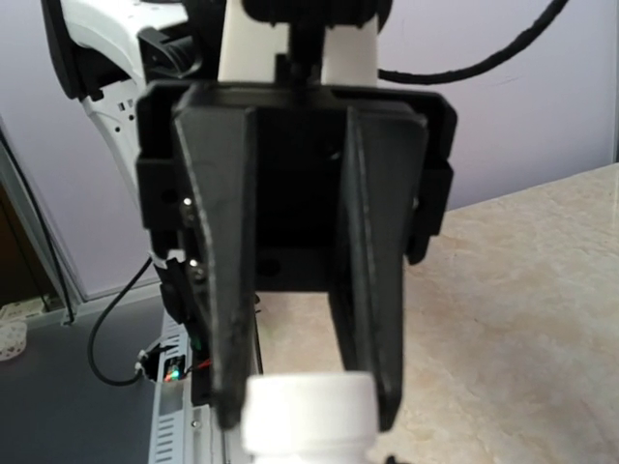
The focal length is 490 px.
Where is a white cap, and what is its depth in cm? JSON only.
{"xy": [309, 415], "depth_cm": 7.8}
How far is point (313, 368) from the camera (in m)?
0.550
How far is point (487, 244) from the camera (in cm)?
68.2
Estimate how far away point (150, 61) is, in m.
0.269
